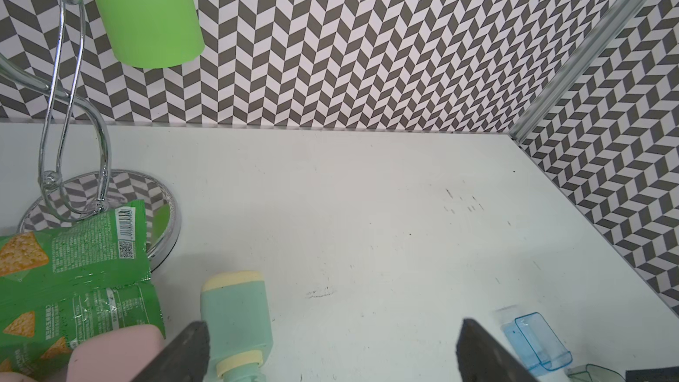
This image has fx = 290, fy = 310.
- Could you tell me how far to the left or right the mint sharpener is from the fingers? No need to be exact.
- Left 67 millimetres
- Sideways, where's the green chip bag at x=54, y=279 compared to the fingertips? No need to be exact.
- Left 219 millimetres
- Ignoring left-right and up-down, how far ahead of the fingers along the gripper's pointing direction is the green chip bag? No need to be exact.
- 113 millimetres
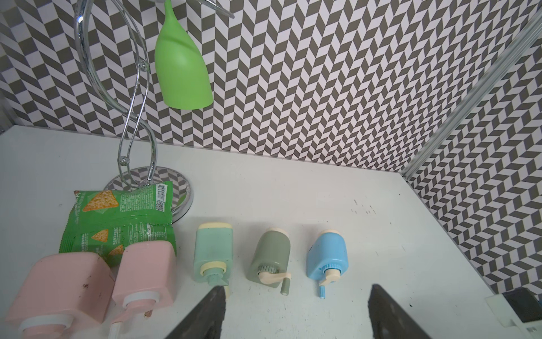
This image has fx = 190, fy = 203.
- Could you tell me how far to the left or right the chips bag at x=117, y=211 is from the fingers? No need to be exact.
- Left 259 millimetres
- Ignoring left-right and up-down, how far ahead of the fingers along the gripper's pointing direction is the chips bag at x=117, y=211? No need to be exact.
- 176 millimetres
